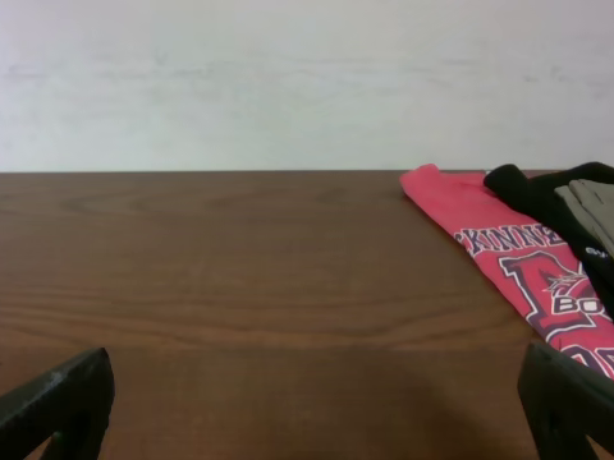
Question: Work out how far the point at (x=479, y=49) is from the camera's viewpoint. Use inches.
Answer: From where the picture was taken, the point at (x=479, y=49) is about 20.1 in away.

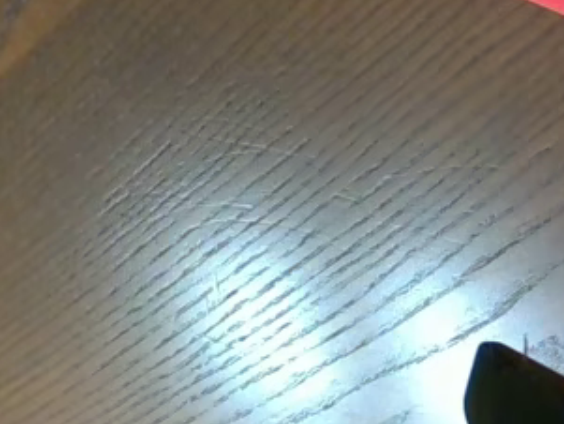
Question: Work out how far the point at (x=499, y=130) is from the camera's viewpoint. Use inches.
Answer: From where the picture was taken, the point at (x=499, y=130) is about 7.7 in away.

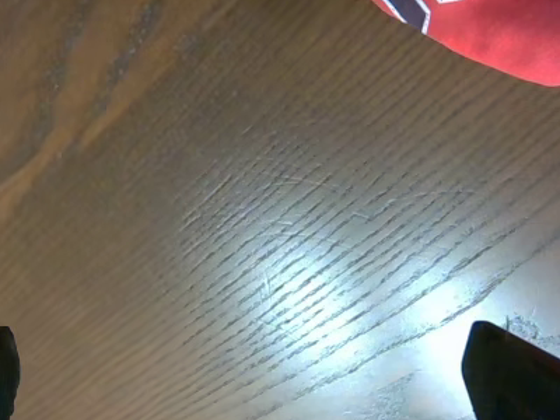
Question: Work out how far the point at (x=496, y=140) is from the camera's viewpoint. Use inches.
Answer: From where the picture was taken, the point at (x=496, y=140) is about 7.3 in away.

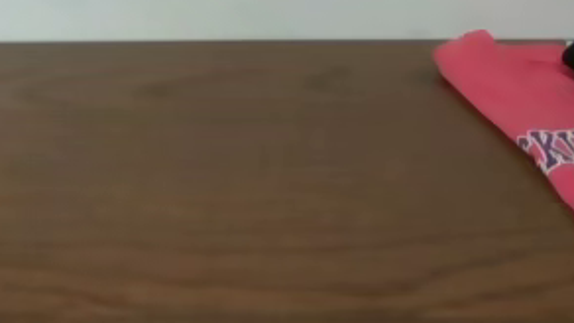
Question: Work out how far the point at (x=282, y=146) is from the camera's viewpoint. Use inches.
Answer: From where the picture was taken, the point at (x=282, y=146) is about 17.9 in away.

